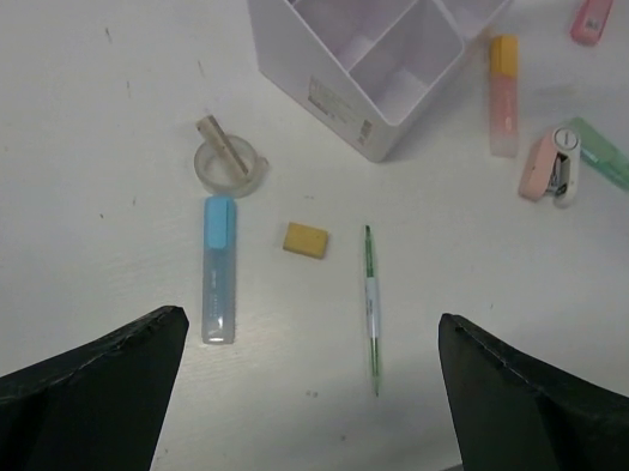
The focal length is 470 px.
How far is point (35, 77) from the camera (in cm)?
39.8
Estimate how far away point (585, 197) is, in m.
0.418
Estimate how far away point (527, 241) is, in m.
0.405
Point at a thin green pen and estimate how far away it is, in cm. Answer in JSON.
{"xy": [372, 284], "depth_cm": 38.2}
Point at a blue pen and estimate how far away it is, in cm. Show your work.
Position in the image: (221, 212)
Edges: (217, 343), (221, 197)
Size in pixels = √((221 − 217)² + (343 − 197)²) = 146 px
Real size ≈ 11.4 cm
Depth = focal length × real size / size in pixels = 470 × 11.4 / 146 = 36.7 cm
